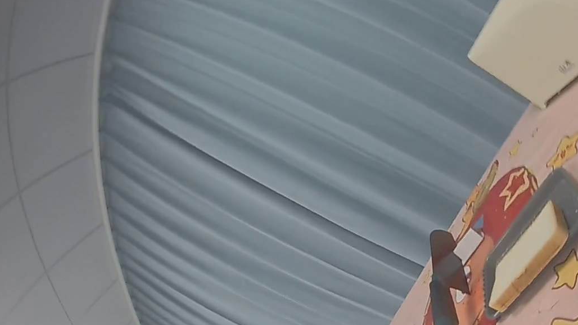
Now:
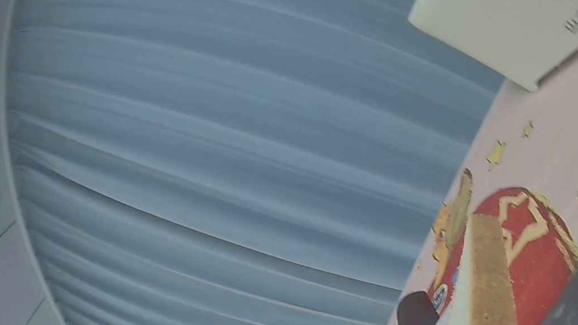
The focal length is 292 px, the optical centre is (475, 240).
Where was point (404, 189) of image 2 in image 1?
[448, 181]
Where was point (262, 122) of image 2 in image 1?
[342, 107]
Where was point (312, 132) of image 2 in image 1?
[381, 122]
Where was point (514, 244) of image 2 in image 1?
[511, 198]
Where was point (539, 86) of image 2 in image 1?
[546, 106]
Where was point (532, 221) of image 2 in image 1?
[523, 183]
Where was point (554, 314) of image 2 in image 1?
[518, 220]
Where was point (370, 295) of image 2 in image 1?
[402, 269]
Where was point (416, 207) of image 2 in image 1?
[455, 198]
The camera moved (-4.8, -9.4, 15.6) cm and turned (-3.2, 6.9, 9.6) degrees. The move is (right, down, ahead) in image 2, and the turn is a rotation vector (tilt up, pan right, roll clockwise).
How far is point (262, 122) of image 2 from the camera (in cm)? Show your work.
In image 1: (342, 107)
Lens distortion: too large to triangulate
Depth ≈ 71.5 cm
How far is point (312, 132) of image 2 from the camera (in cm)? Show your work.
In image 1: (381, 122)
Lens distortion: too large to triangulate
Depth ≈ 77.4 cm
